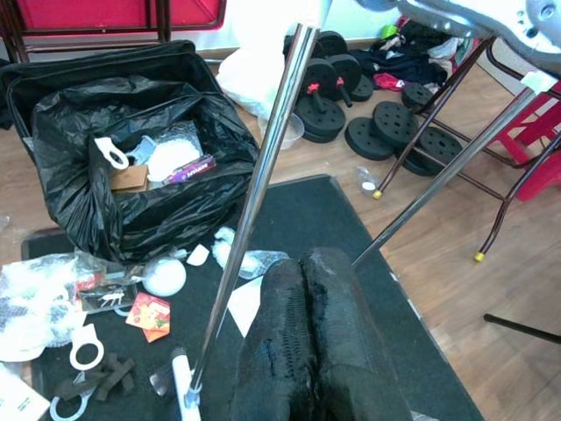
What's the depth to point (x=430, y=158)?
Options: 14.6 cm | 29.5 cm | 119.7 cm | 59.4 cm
119.7 cm
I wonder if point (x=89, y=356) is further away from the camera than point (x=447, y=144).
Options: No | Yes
No
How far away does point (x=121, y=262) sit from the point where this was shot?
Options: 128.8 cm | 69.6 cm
69.6 cm
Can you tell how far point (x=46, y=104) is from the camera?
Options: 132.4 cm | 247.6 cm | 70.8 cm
70.8 cm
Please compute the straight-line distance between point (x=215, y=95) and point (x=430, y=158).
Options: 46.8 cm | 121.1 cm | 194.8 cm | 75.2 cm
75.2 cm
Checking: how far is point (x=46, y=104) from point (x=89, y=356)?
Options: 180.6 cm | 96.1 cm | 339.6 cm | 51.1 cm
51.1 cm
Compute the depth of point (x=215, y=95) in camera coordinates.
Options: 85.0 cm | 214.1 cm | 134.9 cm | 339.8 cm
85.0 cm
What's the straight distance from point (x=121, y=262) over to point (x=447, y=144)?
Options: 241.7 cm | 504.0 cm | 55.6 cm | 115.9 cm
115.9 cm
